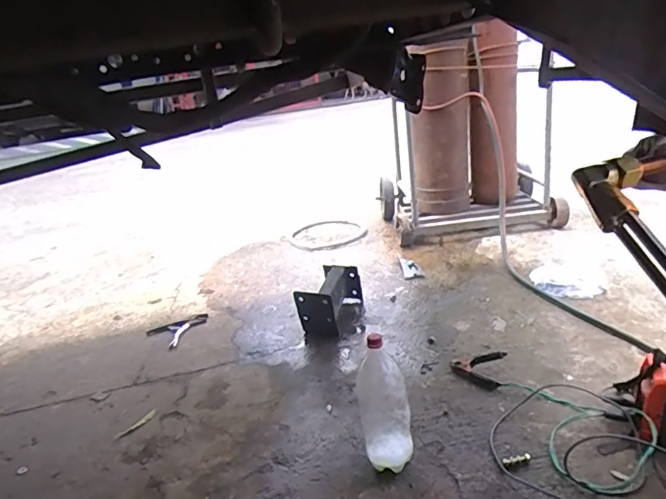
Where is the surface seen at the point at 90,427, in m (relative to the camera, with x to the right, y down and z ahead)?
(-0.578, 0.425, 1.140)

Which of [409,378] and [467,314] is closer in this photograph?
[409,378]

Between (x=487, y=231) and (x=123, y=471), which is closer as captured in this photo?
(x=123, y=471)

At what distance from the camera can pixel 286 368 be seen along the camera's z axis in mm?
1304

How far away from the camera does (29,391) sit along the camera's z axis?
4.056ft

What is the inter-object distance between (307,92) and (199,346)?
0.83 m

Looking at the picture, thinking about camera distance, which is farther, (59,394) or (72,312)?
(72,312)

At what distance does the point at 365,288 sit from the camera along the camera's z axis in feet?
5.44

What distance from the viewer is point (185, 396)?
3.999 ft

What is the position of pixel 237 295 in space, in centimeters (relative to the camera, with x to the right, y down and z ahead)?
(-34.1, 16.5, 170.6)

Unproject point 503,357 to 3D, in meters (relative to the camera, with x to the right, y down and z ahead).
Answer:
(0.424, 0.270, 1.194)

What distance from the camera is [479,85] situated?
71.86 inches

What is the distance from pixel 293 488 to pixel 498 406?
48.7 cm

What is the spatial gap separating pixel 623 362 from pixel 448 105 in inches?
43.09

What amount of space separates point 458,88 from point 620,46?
1565 millimetres

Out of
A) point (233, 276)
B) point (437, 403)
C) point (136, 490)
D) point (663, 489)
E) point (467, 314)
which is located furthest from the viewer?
point (233, 276)

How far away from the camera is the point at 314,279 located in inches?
68.82

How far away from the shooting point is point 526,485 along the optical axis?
89.5cm

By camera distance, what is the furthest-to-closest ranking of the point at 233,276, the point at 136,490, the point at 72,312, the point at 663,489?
the point at 233,276 > the point at 72,312 > the point at 136,490 > the point at 663,489

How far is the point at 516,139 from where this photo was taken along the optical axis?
2.02 m

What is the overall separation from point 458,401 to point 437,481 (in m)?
0.24

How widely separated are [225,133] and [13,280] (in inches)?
54.16

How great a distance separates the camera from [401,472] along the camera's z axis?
3.111 feet
